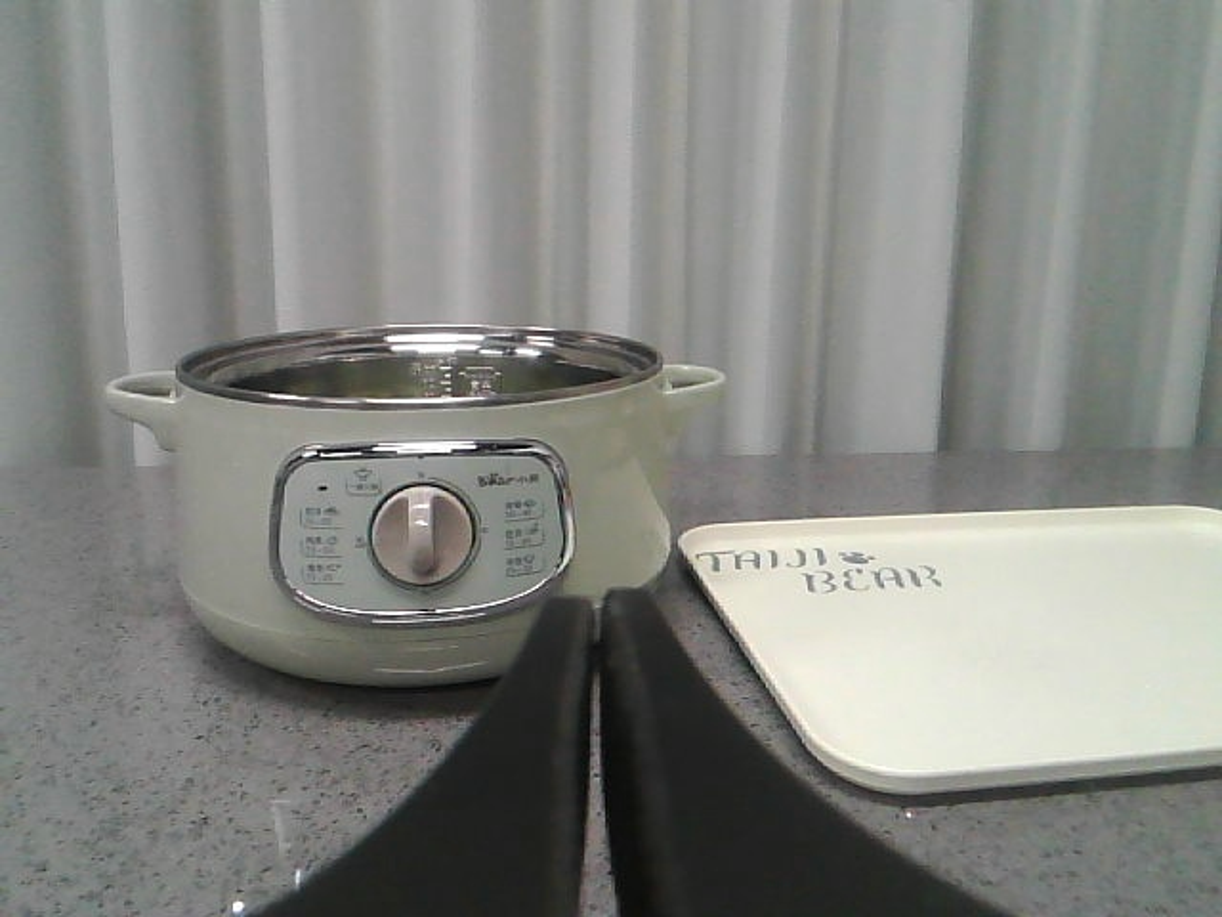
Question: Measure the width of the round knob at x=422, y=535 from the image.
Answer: ~0.039 metres

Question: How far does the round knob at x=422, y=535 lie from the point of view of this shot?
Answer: ~0.355 metres

